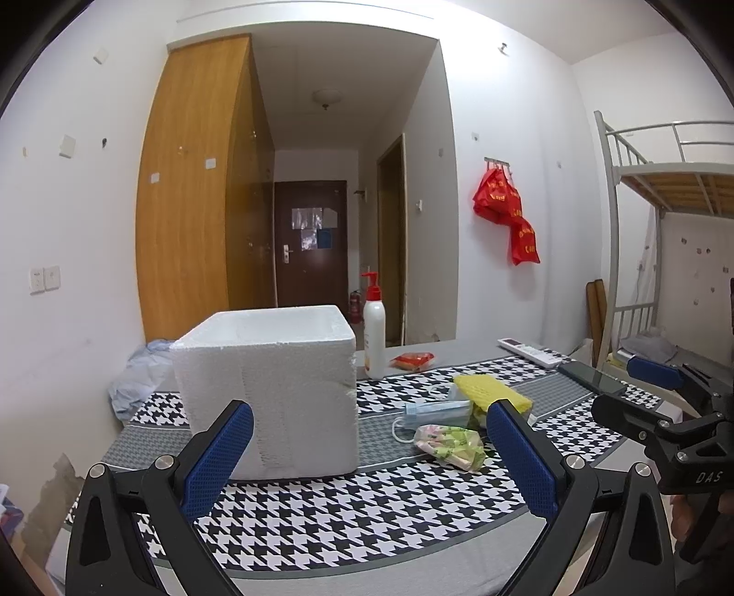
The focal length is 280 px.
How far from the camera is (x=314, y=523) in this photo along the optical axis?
0.692 feet

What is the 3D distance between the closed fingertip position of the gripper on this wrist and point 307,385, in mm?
130

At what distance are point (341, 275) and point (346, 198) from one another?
3.697 feet

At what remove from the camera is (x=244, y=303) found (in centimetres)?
176.7

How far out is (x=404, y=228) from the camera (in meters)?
2.279

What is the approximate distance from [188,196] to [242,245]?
594mm

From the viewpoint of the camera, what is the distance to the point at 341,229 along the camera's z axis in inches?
152.10

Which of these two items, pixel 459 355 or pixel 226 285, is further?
pixel 226 285

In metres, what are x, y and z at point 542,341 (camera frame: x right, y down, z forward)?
(1.277, 0.169, 1.800)

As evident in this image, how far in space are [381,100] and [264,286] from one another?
7.448ft

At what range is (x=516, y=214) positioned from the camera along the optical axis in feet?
4.612

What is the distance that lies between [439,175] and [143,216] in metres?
1.803

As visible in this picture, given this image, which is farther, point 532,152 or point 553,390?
point 532,152

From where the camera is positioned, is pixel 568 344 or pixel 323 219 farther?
pixel 323 219

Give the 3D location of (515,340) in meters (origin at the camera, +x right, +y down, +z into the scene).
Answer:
(0.382, 0.057, 0.665)

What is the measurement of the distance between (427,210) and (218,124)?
1456 millimetres

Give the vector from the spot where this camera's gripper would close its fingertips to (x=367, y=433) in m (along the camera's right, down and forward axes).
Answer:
(-0.002, 0.120, 0.230)

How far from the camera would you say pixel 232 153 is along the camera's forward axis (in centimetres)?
127.5

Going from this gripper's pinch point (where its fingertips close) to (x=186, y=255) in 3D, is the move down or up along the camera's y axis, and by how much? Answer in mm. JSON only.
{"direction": "up", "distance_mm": 374}

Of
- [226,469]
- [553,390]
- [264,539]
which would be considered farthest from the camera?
[553,390]

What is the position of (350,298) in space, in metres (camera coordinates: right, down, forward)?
(-0.264, -0.294, 4.026)

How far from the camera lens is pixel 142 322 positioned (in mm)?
1256

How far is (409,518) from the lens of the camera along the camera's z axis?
217 mm

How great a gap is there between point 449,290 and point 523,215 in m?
0.723

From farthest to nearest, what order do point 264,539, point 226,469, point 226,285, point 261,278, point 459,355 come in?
point 261,278
point 226,285
point 459,355
point 264,539
point 226,469

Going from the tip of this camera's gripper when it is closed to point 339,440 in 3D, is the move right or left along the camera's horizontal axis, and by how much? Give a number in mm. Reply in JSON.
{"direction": "left", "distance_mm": 30}

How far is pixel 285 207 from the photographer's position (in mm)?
3609
